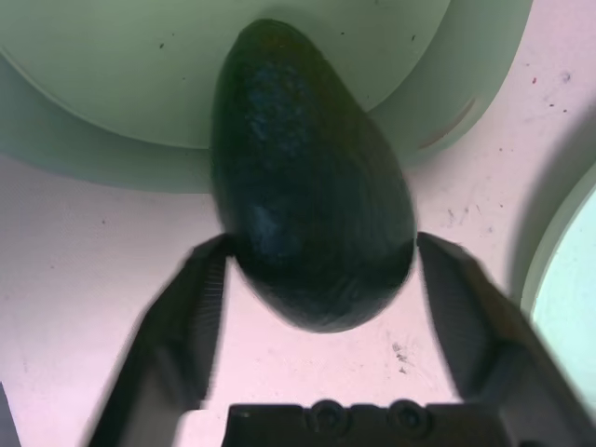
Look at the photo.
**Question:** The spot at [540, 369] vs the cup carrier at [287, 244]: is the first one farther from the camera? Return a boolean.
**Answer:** I don't see a cup carrier.

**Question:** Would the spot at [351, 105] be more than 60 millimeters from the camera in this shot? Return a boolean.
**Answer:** true

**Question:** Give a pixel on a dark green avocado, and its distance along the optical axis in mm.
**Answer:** [308, 196], 91 millimeters

